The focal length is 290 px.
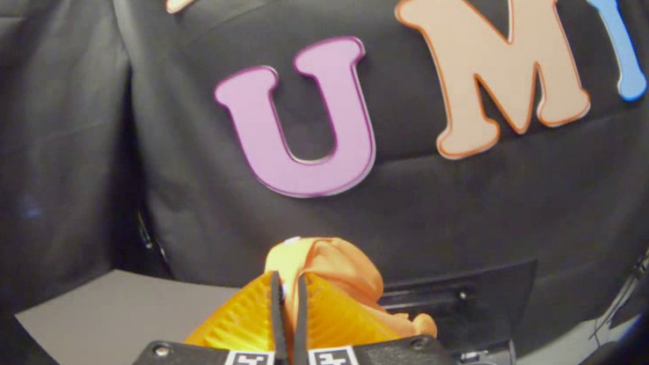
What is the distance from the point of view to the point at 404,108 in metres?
0.458

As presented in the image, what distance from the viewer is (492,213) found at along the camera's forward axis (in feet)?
1.568

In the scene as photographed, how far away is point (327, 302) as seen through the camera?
111mm

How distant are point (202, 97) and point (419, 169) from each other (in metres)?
0.477

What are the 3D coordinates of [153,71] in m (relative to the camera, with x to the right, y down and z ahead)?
(-0.422, -0.311, 0.574)

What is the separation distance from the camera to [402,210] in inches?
20.63

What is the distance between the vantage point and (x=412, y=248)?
54.5 cm

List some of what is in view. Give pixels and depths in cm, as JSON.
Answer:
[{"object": "grey table", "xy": [117, 329], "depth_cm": 27.1}]

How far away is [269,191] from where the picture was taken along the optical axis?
1.936 ft

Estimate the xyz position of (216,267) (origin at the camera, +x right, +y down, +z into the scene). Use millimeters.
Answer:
(-277, 267, 698)

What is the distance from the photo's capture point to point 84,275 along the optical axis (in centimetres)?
45.0

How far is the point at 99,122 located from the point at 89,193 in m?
0.200

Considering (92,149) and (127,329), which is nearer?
(127,329)

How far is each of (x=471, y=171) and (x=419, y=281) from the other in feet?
0.839

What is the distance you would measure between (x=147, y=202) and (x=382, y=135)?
0.634 m

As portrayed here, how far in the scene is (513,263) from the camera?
287mm

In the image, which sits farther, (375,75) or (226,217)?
(226,217)

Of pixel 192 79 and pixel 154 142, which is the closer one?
pixel 192 79
